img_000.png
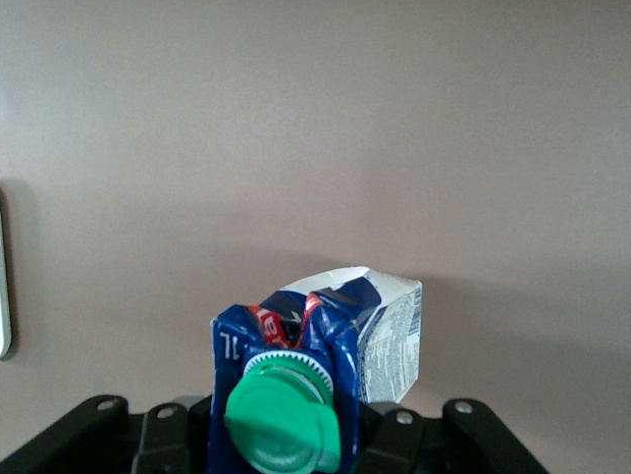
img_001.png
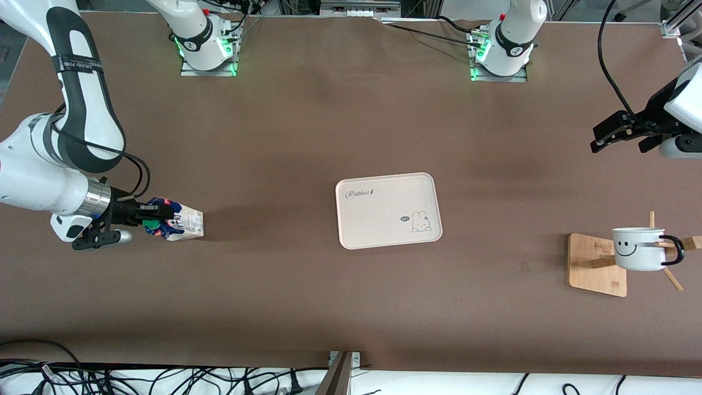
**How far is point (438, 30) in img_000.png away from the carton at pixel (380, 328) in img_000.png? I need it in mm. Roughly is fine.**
241 mm

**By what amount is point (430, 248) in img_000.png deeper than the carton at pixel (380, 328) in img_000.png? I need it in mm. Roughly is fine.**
154 mm

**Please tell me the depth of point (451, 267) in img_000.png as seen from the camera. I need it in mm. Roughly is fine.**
307 mm

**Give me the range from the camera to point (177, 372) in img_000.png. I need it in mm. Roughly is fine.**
400 mm

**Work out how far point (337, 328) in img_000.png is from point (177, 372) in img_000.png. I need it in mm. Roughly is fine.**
336 mm

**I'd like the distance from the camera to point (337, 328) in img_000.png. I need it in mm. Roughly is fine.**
119 mm

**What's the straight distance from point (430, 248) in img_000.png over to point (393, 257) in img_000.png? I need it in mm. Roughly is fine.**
30 mm

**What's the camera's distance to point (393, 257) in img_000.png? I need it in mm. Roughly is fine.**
319 mm

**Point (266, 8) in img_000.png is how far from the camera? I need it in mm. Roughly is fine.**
328 mm

